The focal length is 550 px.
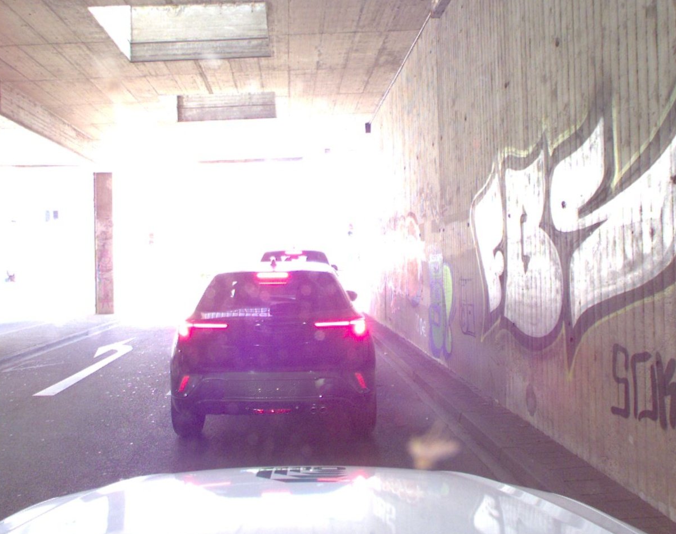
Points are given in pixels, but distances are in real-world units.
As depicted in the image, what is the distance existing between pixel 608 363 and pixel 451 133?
392 cm

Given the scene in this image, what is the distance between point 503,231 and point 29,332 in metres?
9.92

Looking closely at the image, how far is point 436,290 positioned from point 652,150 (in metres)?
4.80

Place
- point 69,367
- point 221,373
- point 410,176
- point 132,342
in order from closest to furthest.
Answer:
point 221,373 < point 69,367 < point 410,176 < point 132,342

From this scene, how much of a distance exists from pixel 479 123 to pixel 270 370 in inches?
138

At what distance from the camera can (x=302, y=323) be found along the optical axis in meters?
4.40

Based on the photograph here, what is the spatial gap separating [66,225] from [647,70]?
164 ft

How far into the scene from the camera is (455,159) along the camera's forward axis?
22.3 ft

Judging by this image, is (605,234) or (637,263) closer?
(637,263)

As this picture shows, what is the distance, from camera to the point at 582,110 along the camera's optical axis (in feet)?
12.9

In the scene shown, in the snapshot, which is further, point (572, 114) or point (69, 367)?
point (69, 367)

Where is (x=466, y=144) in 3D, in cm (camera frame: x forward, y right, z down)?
(643, 144, -140)

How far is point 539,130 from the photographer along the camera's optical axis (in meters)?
4.59

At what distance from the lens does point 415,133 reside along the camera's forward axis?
8858 millimetres

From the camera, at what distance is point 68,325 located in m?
12.3

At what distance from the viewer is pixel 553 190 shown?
14.5 ft

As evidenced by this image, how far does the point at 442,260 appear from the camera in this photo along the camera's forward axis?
294 inches

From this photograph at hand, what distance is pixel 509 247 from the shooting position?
526cm

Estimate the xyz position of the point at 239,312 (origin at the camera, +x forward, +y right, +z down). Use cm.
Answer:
(446, -83, 36)

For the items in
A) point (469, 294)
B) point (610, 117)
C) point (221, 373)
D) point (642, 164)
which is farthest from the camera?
point (469, 294)

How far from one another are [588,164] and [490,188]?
1.81 m

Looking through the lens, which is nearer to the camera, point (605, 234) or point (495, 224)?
point (605, 234)

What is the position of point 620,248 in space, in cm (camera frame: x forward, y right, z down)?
(359, 174, -11)
